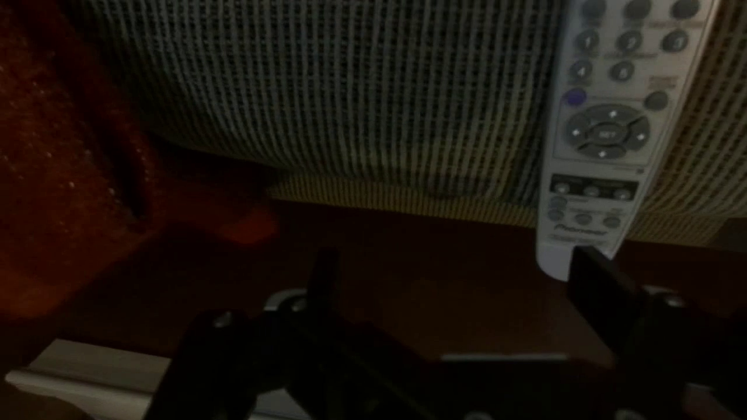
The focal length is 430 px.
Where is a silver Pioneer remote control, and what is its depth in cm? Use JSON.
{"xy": [631, 45], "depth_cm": 15.1}
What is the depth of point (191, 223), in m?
0.32
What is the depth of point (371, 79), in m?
0.18
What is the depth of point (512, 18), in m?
0.16
